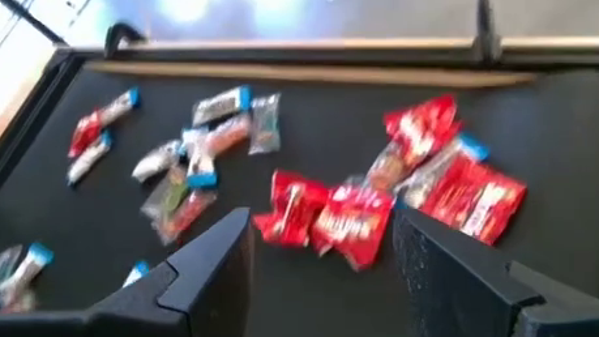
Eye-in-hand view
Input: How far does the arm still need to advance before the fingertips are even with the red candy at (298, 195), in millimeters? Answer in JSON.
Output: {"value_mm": 275}
